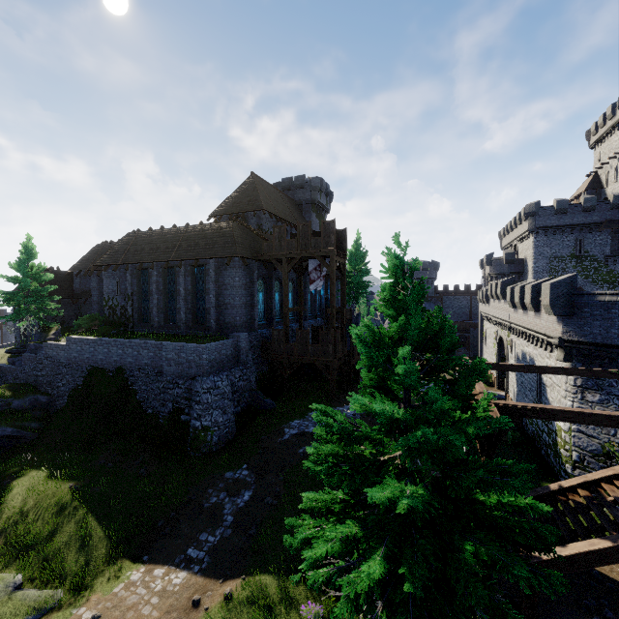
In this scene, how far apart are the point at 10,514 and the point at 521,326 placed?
3367 centimetres

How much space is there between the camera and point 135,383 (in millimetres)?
21234

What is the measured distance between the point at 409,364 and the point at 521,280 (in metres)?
54.5

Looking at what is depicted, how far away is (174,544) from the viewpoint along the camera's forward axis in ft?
42.1

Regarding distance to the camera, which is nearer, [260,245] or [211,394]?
[211,394]

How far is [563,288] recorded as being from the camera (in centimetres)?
1667

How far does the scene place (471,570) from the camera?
4.73 m

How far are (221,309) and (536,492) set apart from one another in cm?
2107

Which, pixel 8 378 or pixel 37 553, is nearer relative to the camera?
pixel 37 553

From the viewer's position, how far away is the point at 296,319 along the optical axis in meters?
33.6

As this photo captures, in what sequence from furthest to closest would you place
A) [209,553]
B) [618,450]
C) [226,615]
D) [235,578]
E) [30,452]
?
[30,452], [618,450], [209,553], [235,578], [226,615]

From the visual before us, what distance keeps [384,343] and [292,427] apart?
14.0 m

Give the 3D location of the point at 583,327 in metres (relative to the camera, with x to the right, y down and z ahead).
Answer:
(14.34, 0.94, 16.19)

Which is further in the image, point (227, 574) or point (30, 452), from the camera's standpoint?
point (30, 452)

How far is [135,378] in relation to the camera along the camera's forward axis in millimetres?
21250

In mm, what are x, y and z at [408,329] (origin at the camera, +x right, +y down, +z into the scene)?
(1976, 395, 6168)

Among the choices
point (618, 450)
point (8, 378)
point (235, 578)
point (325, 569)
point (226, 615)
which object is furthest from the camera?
point (8, 378)

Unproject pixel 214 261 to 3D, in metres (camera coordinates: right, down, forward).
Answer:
(-7.30, -3.67, 23.70)

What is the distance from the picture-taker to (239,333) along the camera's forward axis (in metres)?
22.9

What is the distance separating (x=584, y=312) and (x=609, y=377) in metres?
5.22

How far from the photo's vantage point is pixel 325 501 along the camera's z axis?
7.81 metres

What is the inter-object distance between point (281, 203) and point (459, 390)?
123ft

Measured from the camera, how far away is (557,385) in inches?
736
